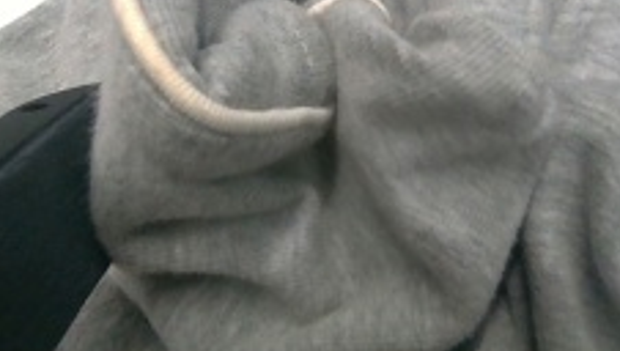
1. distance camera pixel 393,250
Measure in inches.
3.4
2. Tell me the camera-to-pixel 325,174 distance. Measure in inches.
3.1
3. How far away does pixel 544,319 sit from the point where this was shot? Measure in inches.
3.5
